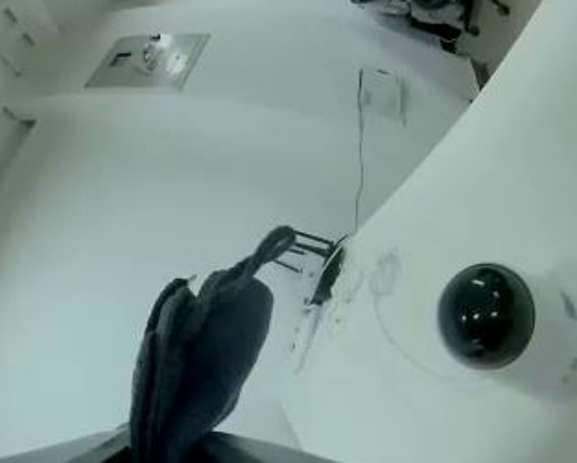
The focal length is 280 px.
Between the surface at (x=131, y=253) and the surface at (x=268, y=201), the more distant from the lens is the surface at (x=268, y=201).
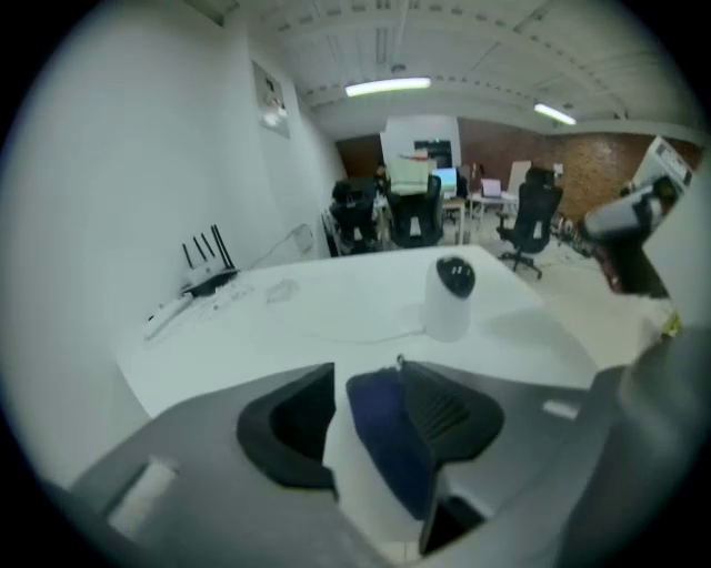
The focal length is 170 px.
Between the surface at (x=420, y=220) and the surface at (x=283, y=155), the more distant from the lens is the surface at (x=420, y=220).
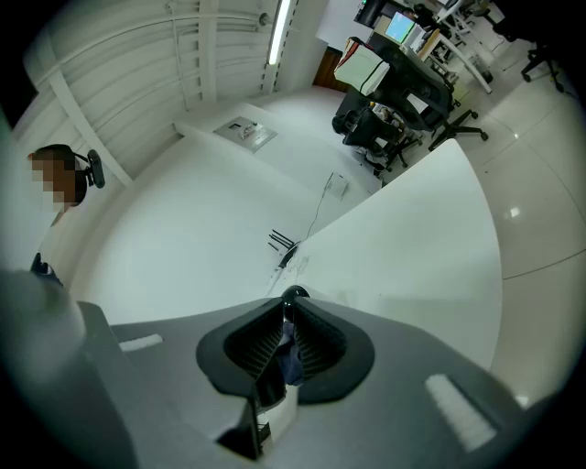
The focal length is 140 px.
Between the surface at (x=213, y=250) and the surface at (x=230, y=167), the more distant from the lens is the surface at (x=230, y=167).
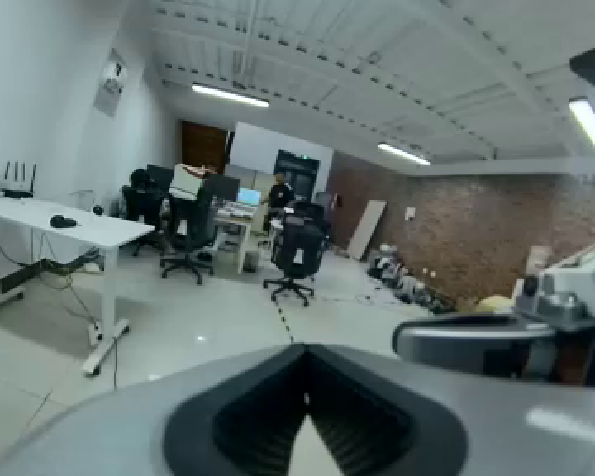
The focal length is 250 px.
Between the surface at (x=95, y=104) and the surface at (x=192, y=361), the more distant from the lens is the surface at (x=95, y=104).
